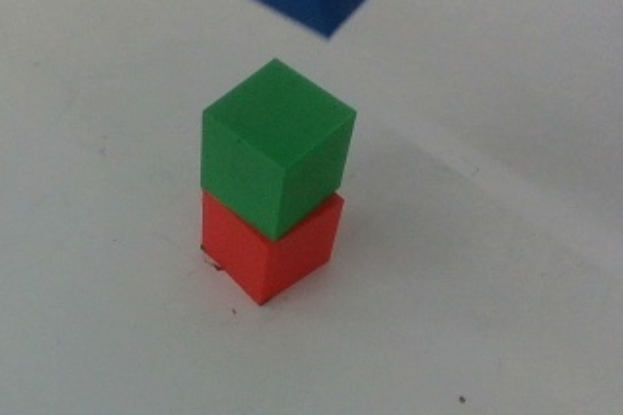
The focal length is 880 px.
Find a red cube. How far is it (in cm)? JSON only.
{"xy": [265, 264], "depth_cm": 43.2}
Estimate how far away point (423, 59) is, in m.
0.559
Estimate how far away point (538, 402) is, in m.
0.437
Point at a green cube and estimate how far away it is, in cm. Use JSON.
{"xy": [279, 127], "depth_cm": 38.2}
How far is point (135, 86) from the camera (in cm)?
54.1
